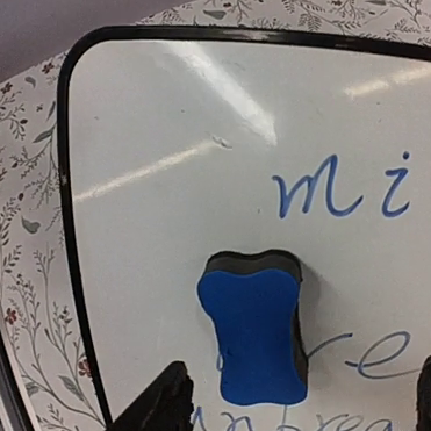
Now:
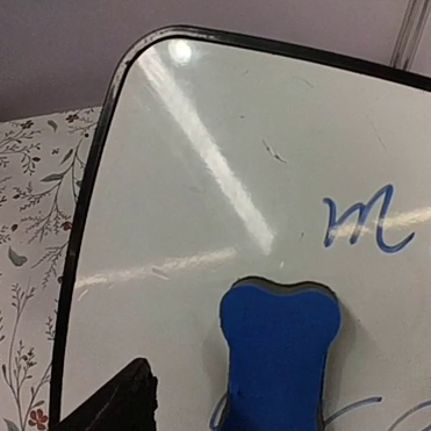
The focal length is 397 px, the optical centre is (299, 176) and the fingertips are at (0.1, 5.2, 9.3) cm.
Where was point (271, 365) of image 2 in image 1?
[249, 330]
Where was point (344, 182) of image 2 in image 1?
[290, 159]
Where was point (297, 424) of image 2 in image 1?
[279, 372]
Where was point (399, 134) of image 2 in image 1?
[338, 103]
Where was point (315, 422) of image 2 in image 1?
[294, 367]
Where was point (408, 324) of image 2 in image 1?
[367, 274]
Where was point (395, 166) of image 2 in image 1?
[337, 136]
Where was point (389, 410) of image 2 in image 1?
[361, 342]
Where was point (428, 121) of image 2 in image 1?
[367, 85]
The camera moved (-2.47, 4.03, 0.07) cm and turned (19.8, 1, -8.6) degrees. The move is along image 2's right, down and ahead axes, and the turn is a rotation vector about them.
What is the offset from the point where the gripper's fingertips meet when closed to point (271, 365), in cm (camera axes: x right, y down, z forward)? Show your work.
In image 1: (249, 330)
Lens distortion: significant, but it mostly cancels in the depth
Without the rotation = (249, 330) rotated by (-19.8, -1, 8.6) degrees = (190, 508)
Shift in y = 508 - 365 = 143 px
Pixels from centre = 508 - 176 = 332 px
Depth = (focal length * move down - pixels from centre * move ahead) / shift = (397 * 4.03 - 332 * 0.07) / 143 = (1599.91 - 23.24) / 143 = 1576.67 / 143 = 11.0 cm
Right of the camera ~ -0.8 cm
Down from the camera ~ 5.7 cm
From the fingertips = (right, down, depth) - fingertips = (-0.8, 5.7, 11.0) - (0.1, 5.2, 9.3) = (-0.9, 0.5, 1.7) cm
Between the fingers? maybe
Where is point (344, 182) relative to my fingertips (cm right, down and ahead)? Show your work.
In image 1: (290, 159)
Lens distortion: small
Without the rotation = (290, 159) rotated by (-19.8, -1, 8.6) degrees = (275, 298)
Shift in y = 298 - 182 = 116 px
Pixels from centre = 298 - 176 = 122 px
Depth = (focal length * move down - pixels from centre * move ahead) / shift = (397 * 4.03 - 122 * 0.07) / 116 = (1599.91 - 8.54) / 116 = 1591.37 / 116 = 13.7 cm
Right of the camera = (x - centre x) * depth / focal length = (344 - 299) * 13.7 / 397 = 1.6 cm
Down from the camera = (y - centre y) * depth / focal length = (182 - 176) * 13.7 / 397 = 0.2 cm
From the fingertips = (right, down, depth) - fingertips = (1.6, 0.2, 13.7) - (0.1, 5.2, 9.3) = (1.5, -5.0, 4.4) cm
Between the fingers? no
